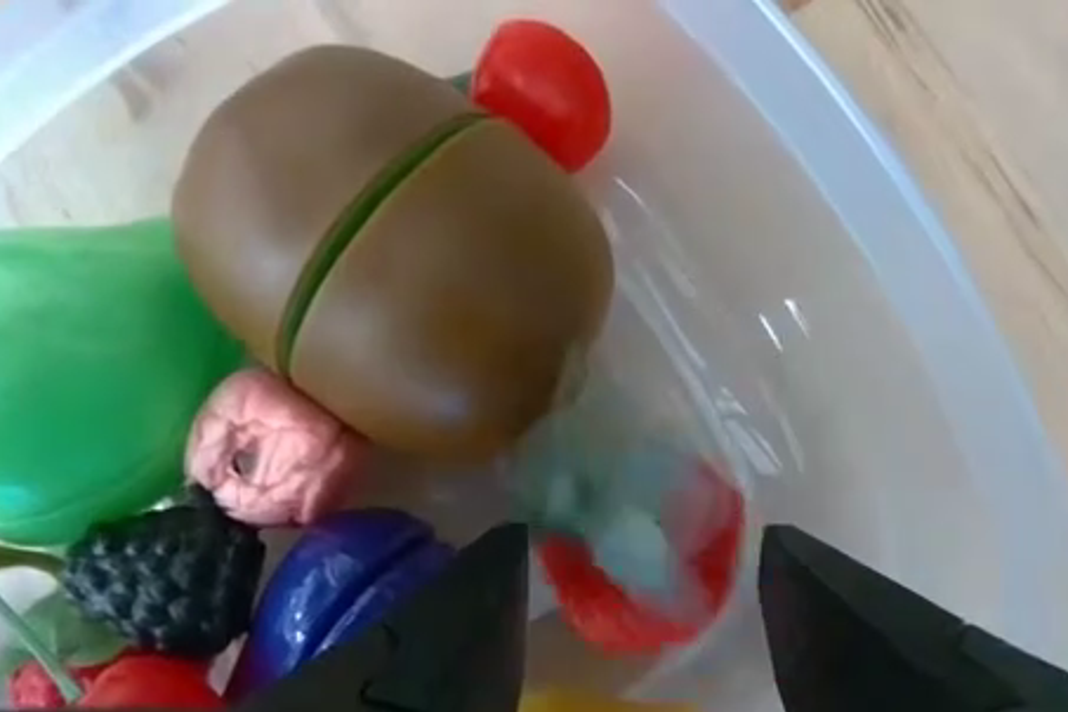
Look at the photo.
Could you estimate how far the brown kiwi is from the camera?
around 98 mm

Depth estimate for the green pear, please.
around 102 mm

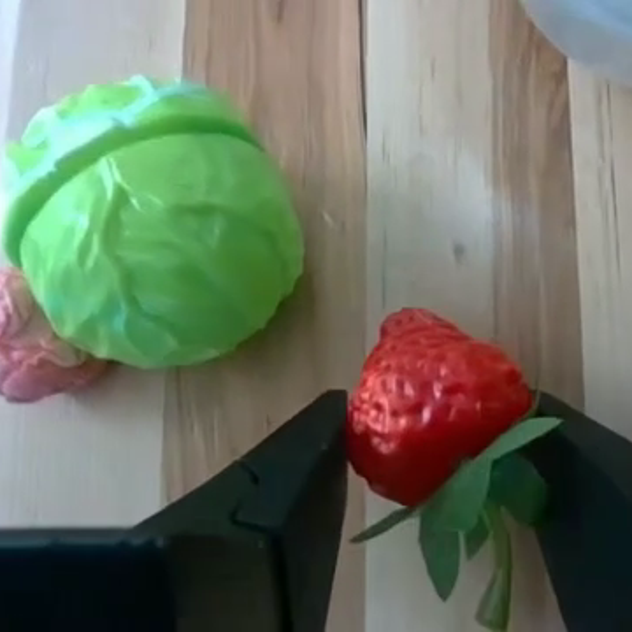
Could you estimate how far the strawberry is from the camera?
around 85 mm

Depth estimate for the cabbage, please.
around 83 mm

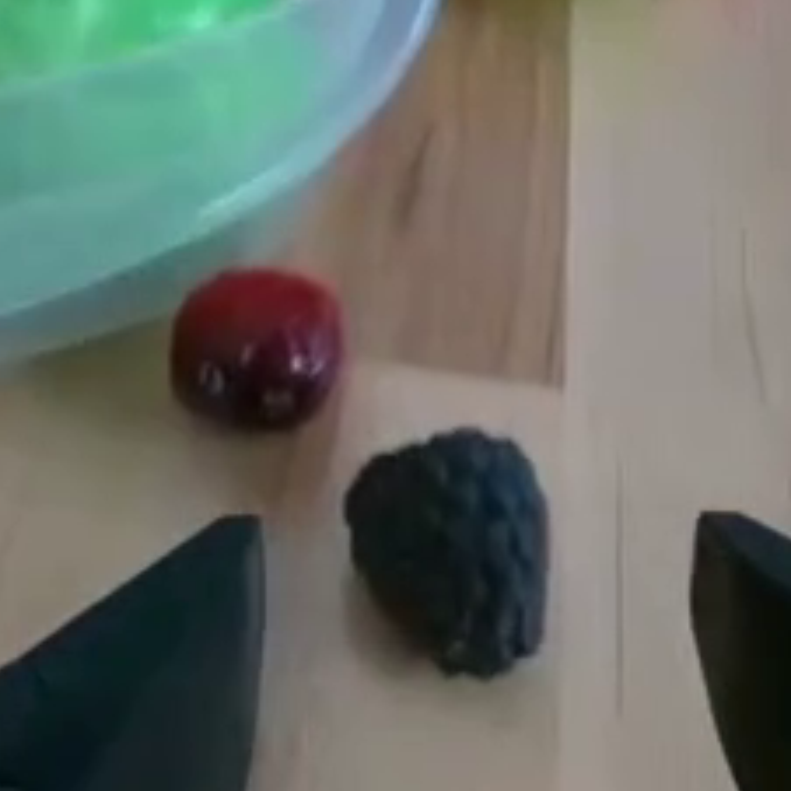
Could you estimate how far the small dark-red berry is from the camera?
around 139 mm

Depth estimate for the dark blackberry, please.
around 124 mm

